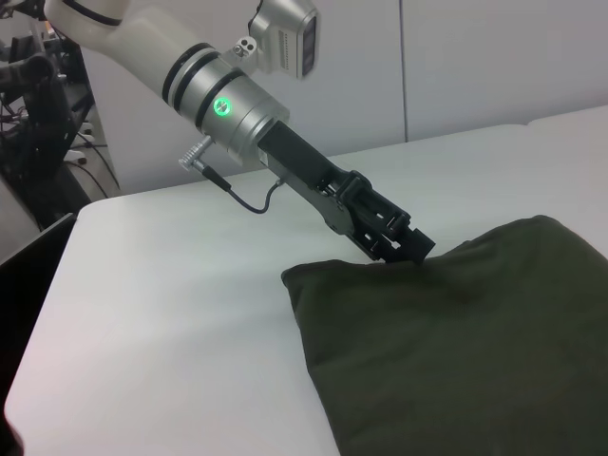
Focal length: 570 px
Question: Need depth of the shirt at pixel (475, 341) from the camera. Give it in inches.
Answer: 15.0

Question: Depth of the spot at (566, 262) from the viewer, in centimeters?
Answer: 44.5

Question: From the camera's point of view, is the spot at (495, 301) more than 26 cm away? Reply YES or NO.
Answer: YES

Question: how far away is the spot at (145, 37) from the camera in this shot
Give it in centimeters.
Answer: 40.1

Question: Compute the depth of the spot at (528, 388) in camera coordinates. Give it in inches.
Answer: 13.2

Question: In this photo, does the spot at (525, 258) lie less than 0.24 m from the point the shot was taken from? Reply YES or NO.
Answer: NO

